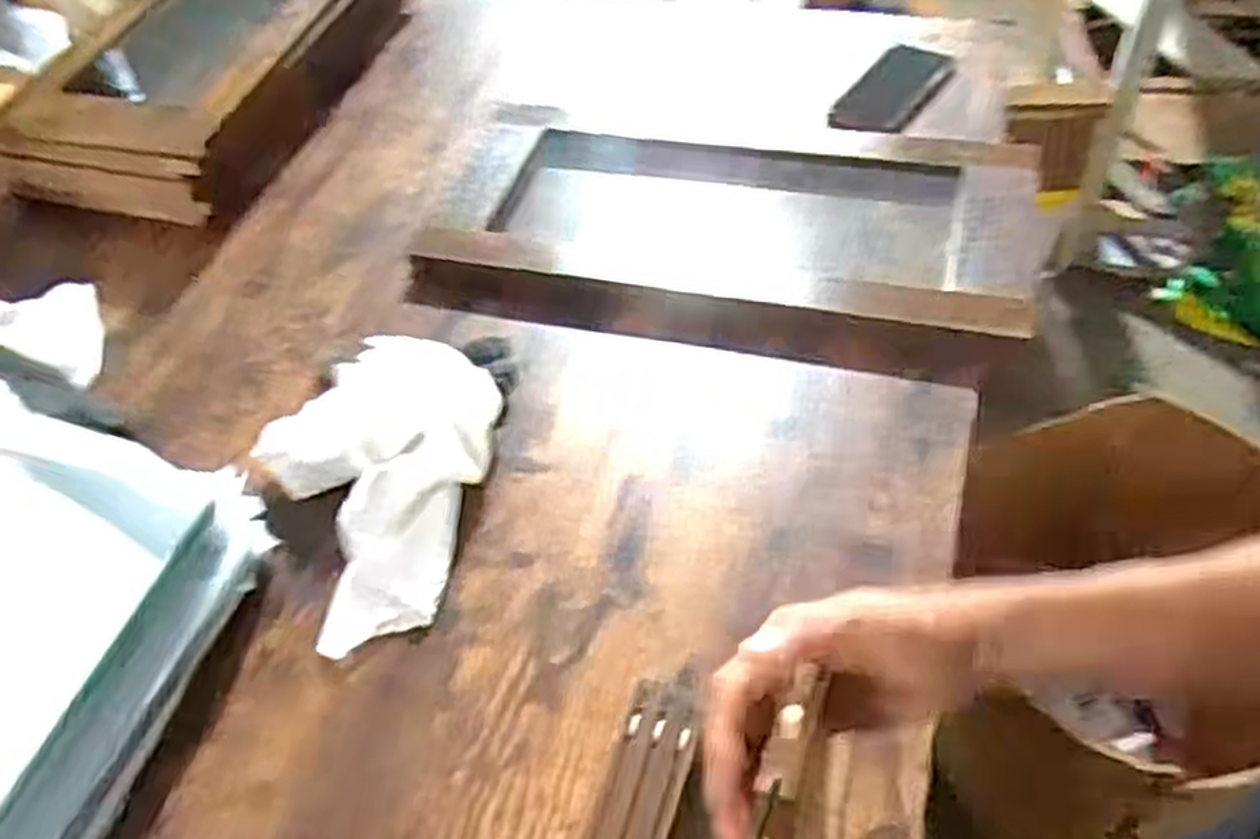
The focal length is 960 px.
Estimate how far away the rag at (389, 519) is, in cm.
75.6
